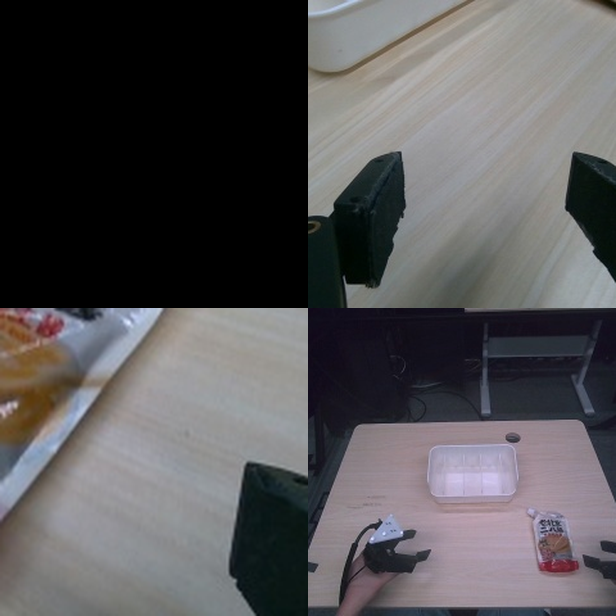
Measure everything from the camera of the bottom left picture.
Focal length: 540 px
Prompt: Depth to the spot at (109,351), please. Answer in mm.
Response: Maybe 168 millimeters.

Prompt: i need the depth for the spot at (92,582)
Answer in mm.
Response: 144 millimeters from the camera.

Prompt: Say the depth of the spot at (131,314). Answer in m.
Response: Depth: 0.175 meters.

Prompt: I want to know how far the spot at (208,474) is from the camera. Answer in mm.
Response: Its depth is about 159 millimeters.

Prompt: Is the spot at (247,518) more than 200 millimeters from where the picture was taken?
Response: no

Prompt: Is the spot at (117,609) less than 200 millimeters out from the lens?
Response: yes

